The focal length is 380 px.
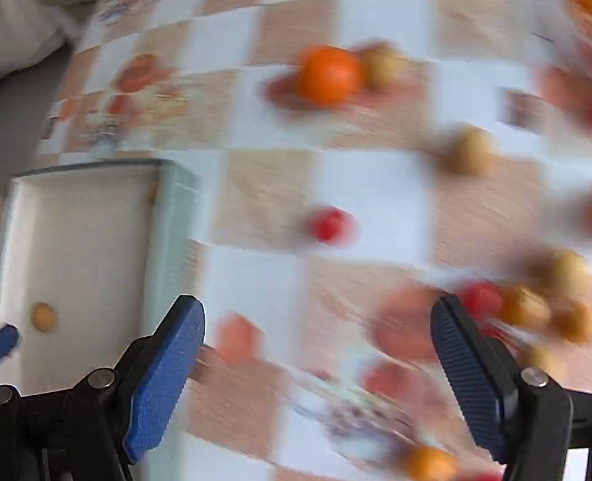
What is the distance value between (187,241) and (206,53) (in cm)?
15.1

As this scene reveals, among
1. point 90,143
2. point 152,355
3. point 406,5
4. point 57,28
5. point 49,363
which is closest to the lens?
point 152,355

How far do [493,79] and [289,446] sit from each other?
248 millimetres

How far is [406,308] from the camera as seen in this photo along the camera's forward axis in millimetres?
189

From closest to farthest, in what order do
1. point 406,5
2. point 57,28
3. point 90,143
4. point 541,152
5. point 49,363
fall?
1. point 541,152
2. point 406,5
3. point 49,363
4. point 90,143
5. point 57,28

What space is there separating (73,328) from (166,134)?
171 mm

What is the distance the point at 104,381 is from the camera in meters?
0.077

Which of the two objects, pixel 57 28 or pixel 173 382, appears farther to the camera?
pixel 57 28

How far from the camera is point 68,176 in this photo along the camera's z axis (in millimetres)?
271

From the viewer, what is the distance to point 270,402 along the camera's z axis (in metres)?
0.206

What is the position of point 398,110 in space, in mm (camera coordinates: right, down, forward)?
(60, -76, 208)

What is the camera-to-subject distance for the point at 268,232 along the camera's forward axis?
0.733ft

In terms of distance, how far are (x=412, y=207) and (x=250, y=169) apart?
103 mm

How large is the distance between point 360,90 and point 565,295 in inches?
6.54

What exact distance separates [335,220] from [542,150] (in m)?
0.124

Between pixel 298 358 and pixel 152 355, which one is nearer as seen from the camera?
pixel 152 355

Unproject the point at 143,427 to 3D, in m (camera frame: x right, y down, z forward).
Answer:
(-0.034, 0.042, 0.073)

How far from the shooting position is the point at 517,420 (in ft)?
0.208

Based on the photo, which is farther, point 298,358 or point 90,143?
point 90,143

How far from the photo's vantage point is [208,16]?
0.913 ft

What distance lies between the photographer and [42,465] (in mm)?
64

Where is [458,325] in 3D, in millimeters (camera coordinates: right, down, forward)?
(42, 23, 92)

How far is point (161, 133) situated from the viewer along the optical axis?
0.880 ft
